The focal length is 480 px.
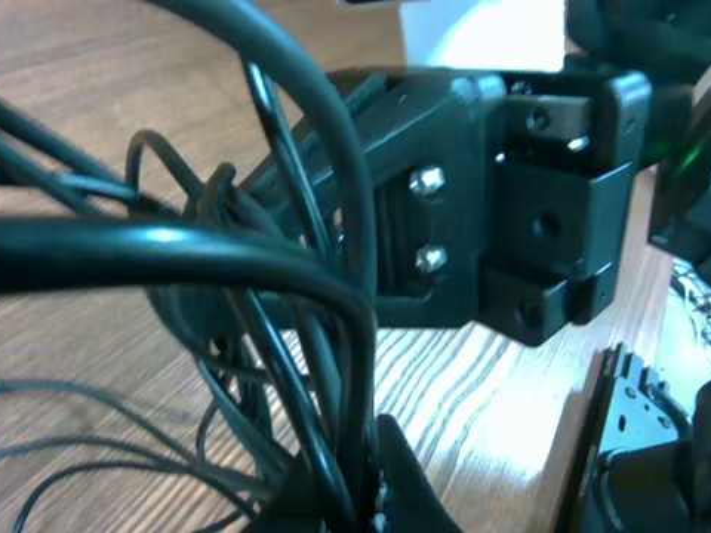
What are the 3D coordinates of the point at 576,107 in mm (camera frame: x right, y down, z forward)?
(50, -36, 107)

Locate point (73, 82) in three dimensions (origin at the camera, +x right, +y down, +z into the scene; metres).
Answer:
(-0.208, -0.136, 0.354)

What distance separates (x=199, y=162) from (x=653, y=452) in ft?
1.237

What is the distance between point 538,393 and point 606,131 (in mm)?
326

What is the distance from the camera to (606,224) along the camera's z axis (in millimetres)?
114

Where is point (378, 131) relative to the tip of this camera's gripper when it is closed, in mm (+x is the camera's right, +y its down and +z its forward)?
(5, -64, 13)

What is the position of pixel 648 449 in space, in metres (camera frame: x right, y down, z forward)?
(0.195, 0.122, 0.315)

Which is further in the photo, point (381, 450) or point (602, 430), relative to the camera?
point (602, 430)

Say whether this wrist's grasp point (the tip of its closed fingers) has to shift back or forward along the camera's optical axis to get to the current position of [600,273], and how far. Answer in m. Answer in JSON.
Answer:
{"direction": "forward", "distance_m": 0.026}

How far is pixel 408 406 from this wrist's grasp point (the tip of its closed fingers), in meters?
0.248

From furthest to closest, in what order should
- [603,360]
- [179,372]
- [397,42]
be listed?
[397,42] → [603,360] → [179,372]

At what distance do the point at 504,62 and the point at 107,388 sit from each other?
251mm

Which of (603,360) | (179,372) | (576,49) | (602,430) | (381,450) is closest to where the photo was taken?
(381,450)

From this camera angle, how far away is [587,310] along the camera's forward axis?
12.5 cm

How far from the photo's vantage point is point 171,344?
28.7cm

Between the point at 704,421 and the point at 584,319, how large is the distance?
0.210m

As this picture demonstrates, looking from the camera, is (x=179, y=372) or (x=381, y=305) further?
(x=179, y=372)

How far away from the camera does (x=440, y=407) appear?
34.3 centimetres

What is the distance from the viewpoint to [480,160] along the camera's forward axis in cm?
11.5

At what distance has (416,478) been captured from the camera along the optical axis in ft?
0.219

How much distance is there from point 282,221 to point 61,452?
21.2 centimetres

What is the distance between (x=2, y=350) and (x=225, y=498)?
5.53 inches

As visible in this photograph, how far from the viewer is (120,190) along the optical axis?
11.9cm

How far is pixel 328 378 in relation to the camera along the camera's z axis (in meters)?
0.077

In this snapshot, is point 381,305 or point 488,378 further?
point 488,378

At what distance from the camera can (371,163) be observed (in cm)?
10.7

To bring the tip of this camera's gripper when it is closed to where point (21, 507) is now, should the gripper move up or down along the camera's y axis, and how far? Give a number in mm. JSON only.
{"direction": "down", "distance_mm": 77}
